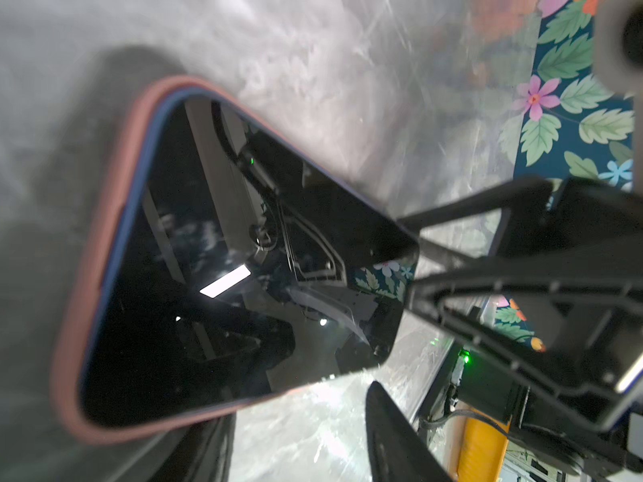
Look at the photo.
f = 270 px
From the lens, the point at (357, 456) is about 0.199 metres away.
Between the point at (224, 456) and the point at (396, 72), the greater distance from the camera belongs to the point at (396, 72).
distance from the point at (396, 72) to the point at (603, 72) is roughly 0.074 metres
